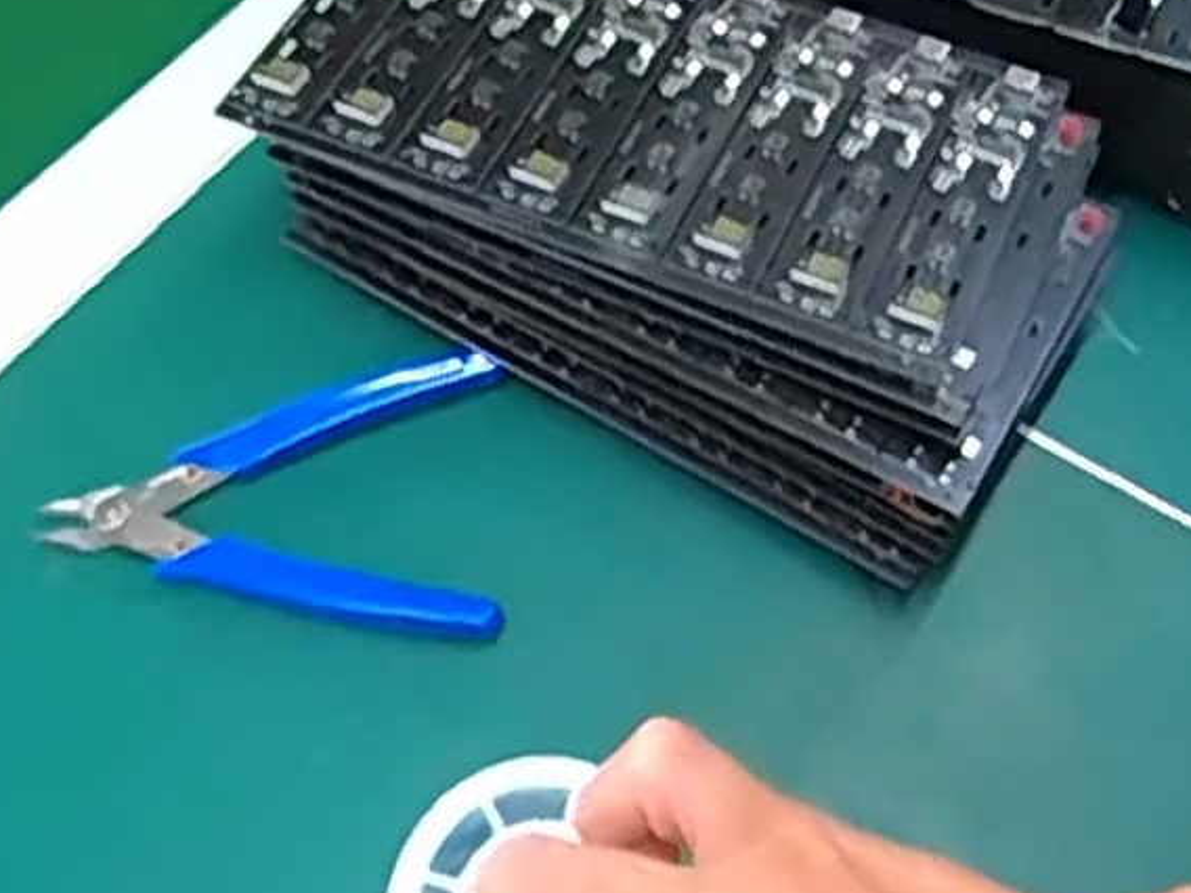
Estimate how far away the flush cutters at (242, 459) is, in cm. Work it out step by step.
Opposite edges: (43, 536), (503, 372)
Real size ~ 12.8 cm
Apparent size = sqrt((503 - 43)**2 + (536 - 372)**2) = 488 px
Focal length ~ 1560 px
Distance = focal length * real size / apparent size = 1560 * 12.8 / 488 = 40.9 cm
